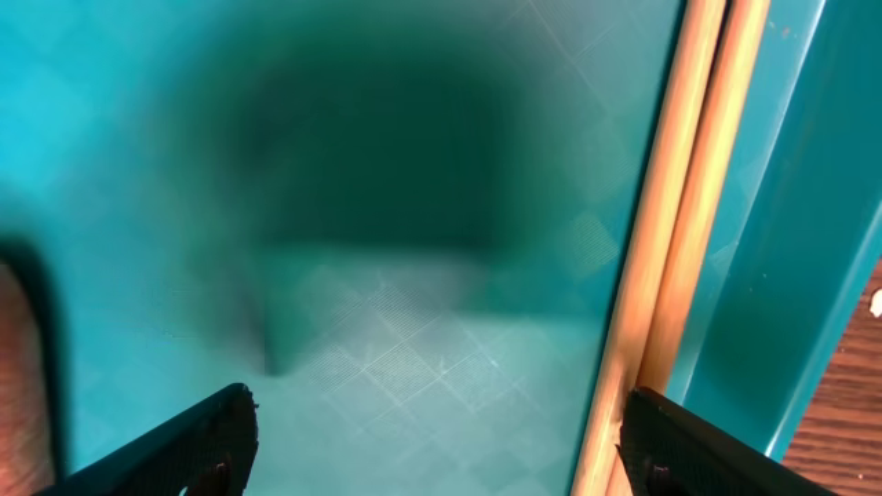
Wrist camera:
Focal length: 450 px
Operator: What's the camera depth reading for the thin wooden chopstick located at (699, 32)? I need it in mm. Reply in plain English.
Robot: It's 80 millimeters away.
Operator: Tell me the sideways offset of the thin wooden chopstick located at (699, 32) relative to the end effector. I need it in mm. Reply in plain English.
Robot: Probably 47 millimeters right.
Operator: From what the wrist cam shows, up or down to be dead-on the thin wooden chopstick located at (699, 32)? Reply in plain English.
Robot: Move the hand up.
